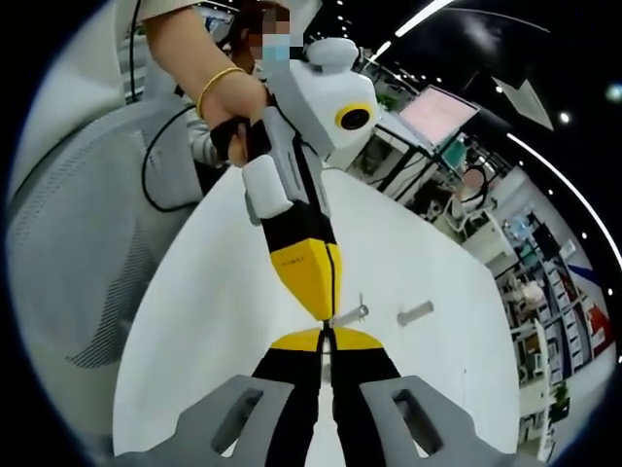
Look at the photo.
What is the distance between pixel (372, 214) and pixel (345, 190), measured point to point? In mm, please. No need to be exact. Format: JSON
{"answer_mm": 86}

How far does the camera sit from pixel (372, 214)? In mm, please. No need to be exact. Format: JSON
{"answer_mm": 472}

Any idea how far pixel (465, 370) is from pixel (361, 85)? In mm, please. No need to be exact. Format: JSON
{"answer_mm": 533}

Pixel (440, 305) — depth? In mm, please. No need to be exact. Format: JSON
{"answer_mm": 396}

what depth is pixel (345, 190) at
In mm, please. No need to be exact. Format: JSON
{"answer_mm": 479}

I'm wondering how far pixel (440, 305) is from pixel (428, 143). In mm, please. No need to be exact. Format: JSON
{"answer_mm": 472}

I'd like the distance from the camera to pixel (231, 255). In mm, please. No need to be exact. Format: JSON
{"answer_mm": 244}

